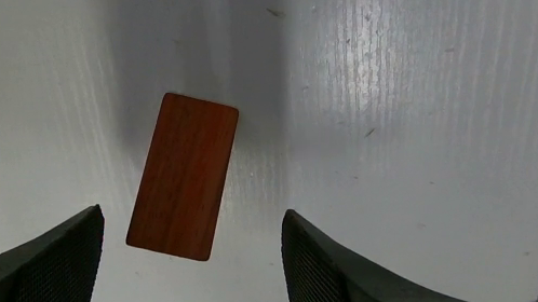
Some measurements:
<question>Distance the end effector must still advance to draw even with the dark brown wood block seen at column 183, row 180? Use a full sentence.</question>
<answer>Looking down the gripper's axis, the fingertips are behind the dark brown wood block seen at column 183, row 180 by 0.012 m.</answer>
